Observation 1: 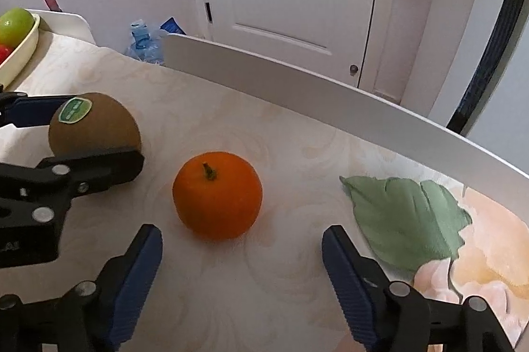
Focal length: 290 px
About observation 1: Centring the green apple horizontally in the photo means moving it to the right.
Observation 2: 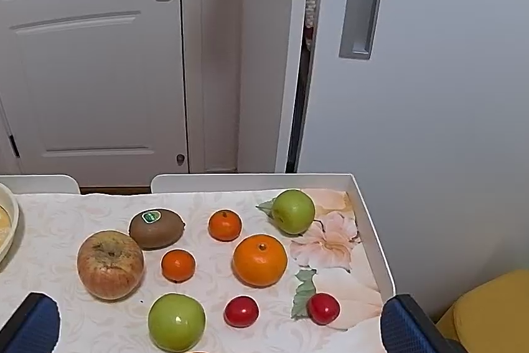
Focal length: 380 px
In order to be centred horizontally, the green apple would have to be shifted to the right.
